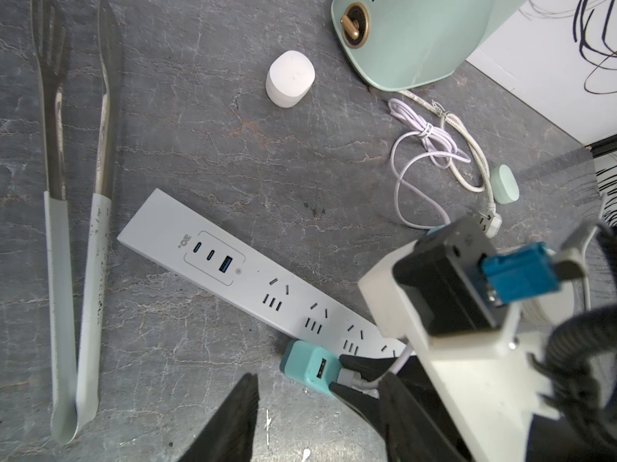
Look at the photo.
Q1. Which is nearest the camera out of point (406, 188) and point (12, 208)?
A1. Point (12, 208) is closer to the camera.

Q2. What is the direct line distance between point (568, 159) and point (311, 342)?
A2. Straight line: 74.4 cm.

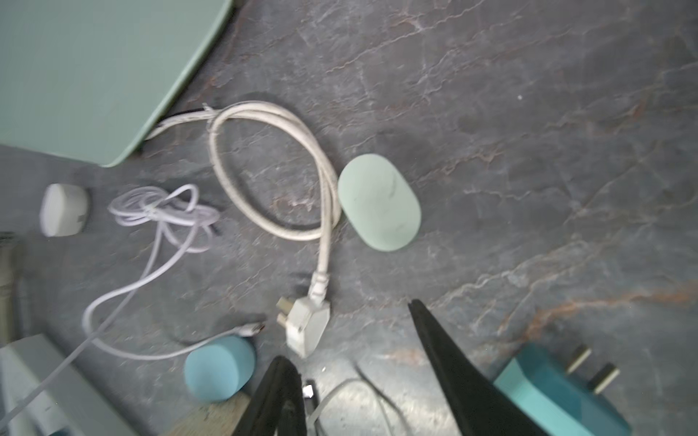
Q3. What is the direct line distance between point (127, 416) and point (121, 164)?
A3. Straight line: 22.0 cm.

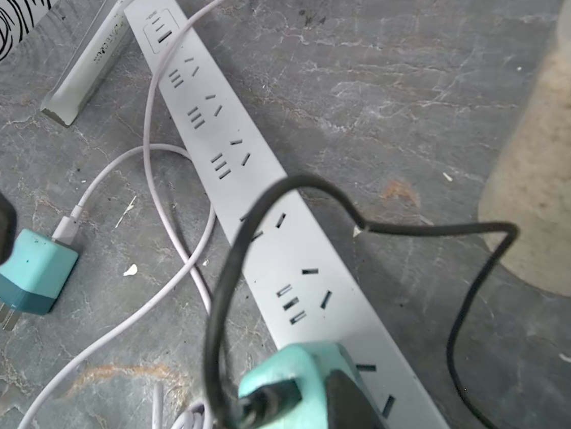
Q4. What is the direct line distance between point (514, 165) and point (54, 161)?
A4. Straight line: 33.4 cm.

